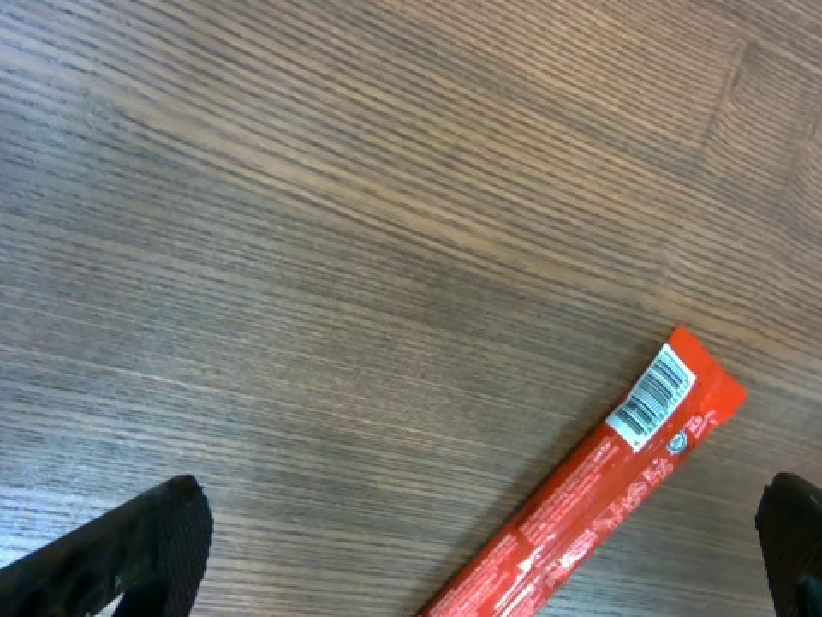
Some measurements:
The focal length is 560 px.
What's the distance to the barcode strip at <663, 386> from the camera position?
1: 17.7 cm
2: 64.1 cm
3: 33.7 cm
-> 1: 17.7 cm
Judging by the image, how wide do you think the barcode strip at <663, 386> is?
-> 1.4 cm.
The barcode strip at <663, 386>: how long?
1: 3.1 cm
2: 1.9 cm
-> 1: 3.1 cm
